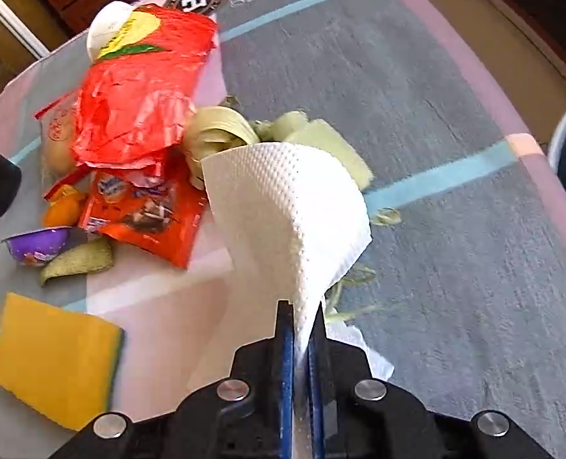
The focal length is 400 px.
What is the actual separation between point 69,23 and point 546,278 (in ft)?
5.210

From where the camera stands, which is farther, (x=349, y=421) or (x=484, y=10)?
(x=484, y=10)

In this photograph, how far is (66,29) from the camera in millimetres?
1225

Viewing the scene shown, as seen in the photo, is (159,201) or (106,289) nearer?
(159,201)

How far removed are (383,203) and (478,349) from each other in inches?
3.68

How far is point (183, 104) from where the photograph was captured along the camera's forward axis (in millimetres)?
215

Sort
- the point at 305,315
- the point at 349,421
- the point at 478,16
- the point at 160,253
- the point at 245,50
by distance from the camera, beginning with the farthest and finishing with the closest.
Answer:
1. the point at 478,16
2. the point at 245,50
3. the point at 160,253
4. the point at 305,315
5. the point at 349,421

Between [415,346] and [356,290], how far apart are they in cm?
4.2

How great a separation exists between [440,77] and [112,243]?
255mm

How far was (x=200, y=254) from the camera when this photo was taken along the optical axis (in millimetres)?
239

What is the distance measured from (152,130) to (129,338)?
13.0 centimetres

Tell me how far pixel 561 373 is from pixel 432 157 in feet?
0.452

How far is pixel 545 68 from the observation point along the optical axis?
727 mm

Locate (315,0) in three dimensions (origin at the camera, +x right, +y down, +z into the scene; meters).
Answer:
(0.027, -0.202, 0.306)

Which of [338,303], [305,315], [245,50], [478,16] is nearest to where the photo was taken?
[305,315]

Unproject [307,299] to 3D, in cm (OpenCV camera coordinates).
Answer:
(0.7, 2.0, 10.9)

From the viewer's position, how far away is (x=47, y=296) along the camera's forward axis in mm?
276

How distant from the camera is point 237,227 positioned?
0.462 feet

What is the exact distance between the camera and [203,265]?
0.774 feet

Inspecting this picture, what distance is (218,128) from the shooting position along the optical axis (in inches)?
8.03

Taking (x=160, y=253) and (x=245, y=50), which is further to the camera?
(x=245, y=50)

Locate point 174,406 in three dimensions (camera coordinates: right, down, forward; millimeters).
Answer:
(-63, 102, 205)

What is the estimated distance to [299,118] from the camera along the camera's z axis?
0.652 feet
